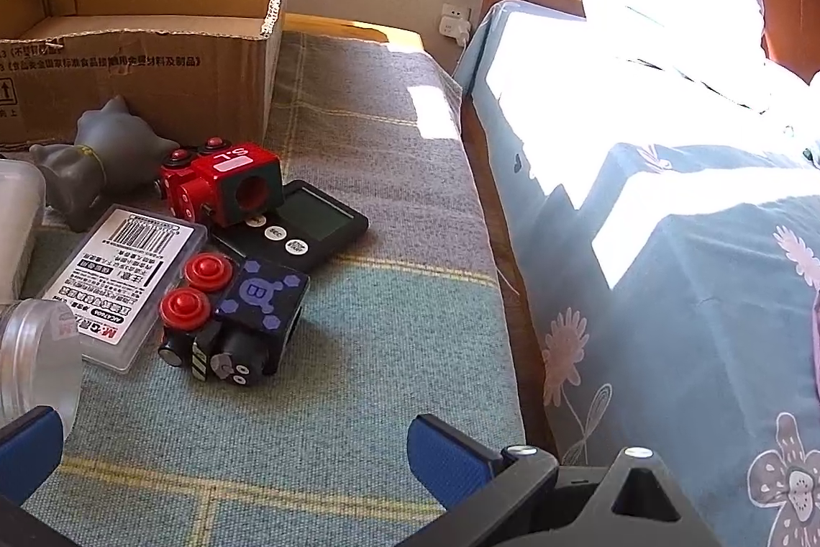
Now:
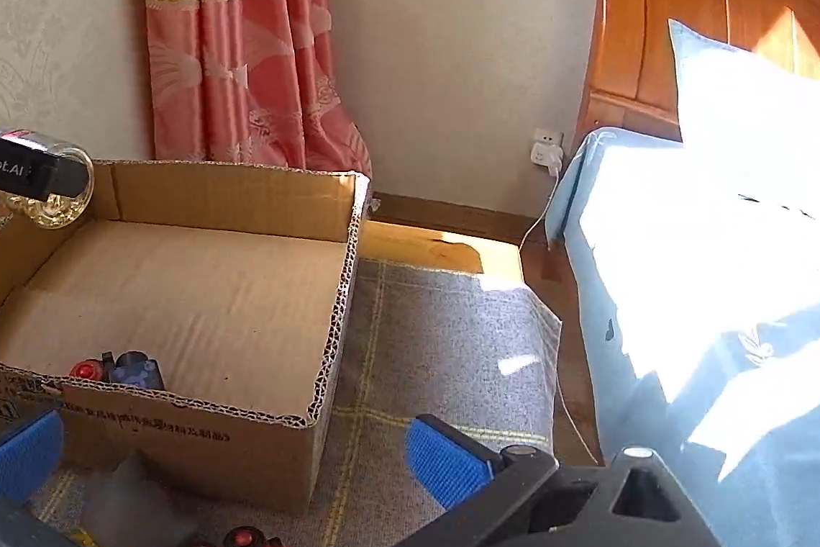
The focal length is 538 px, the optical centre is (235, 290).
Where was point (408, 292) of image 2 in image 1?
[327, 49]
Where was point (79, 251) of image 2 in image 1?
[43, 33]
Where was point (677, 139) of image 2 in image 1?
[581, 15]
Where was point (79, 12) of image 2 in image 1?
out of view
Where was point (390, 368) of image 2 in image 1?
[317, 84]
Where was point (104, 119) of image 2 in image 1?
out of view
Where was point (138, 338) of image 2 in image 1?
hidden
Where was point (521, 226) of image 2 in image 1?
hidden
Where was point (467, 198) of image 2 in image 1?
hidden
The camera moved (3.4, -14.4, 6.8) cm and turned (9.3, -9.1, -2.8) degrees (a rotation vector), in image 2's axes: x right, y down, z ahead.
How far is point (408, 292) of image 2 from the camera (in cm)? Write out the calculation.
Same point in image 1: (327, 49)
Lens distortion: too large to triangulate
Depth ~ 40.1 cm
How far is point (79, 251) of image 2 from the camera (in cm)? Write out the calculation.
Same point in image 1: (43, 33)
Lens distortion: too large to triangulate
Depth ~ 44.3 cm
